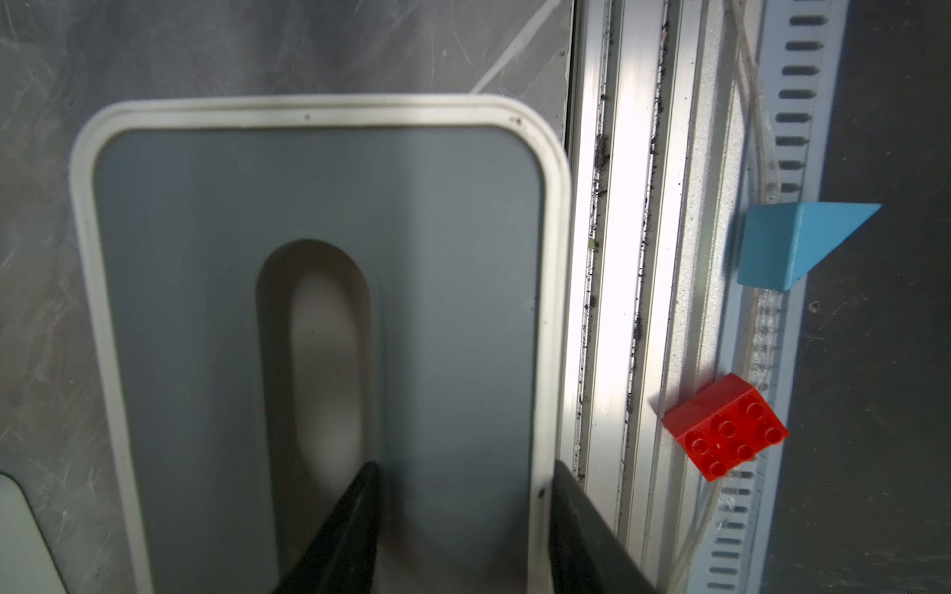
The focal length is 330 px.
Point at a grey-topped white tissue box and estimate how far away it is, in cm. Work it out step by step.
Pixel: (206, 258)
Opposite edges: (95, 344), (560, 344)
Size in pixels = 560 - 95 = 465 px
Actual size ~ 11.4 cm
Depth = focal length * actual size / size in pixels = 330 * 11.4 / 465 = 8.1 cm
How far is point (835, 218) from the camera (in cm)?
15.2
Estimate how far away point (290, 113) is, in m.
0.075
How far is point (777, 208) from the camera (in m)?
0.162
